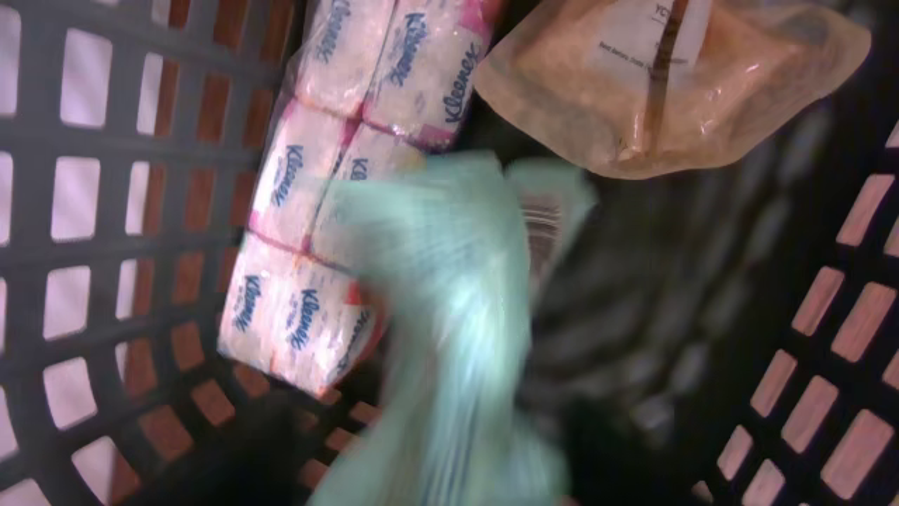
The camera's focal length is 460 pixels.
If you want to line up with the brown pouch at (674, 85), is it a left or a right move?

Right, judging by the image.

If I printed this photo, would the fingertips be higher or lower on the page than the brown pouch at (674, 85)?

The fingertips are lower in the photo.

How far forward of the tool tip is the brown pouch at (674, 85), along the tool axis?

0.09 m in the pointing direction.

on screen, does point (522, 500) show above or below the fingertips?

Point (522, 500) appears below the fingertips in the frame.

